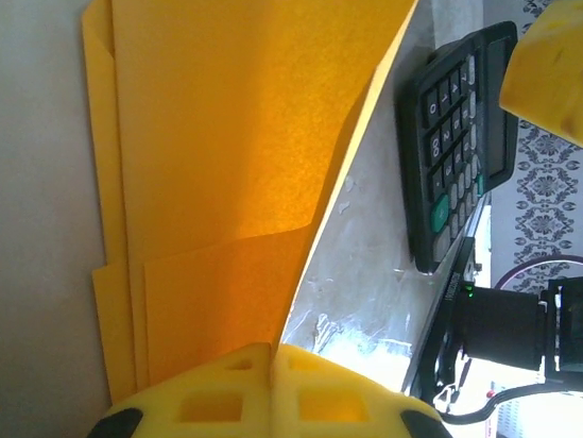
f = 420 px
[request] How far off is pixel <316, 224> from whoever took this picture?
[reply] 0.09 meters
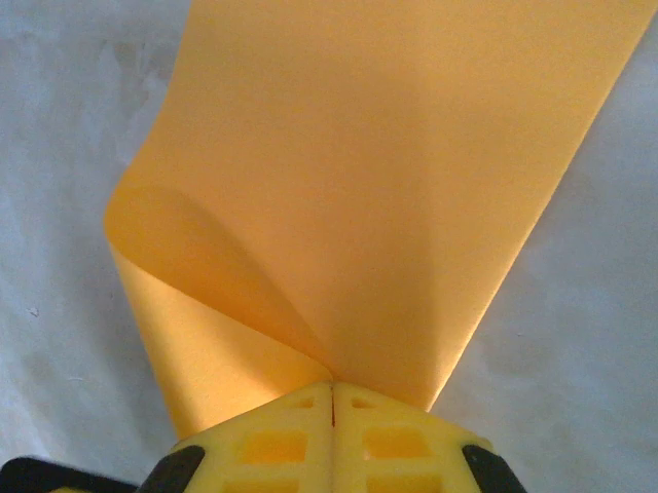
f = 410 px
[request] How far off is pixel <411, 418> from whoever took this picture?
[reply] 0.07 meters
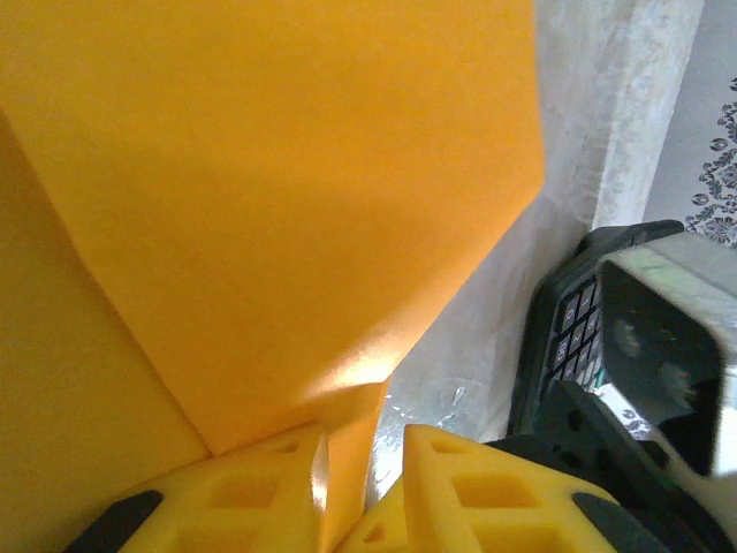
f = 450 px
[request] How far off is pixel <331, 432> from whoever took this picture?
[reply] 0.10 meters
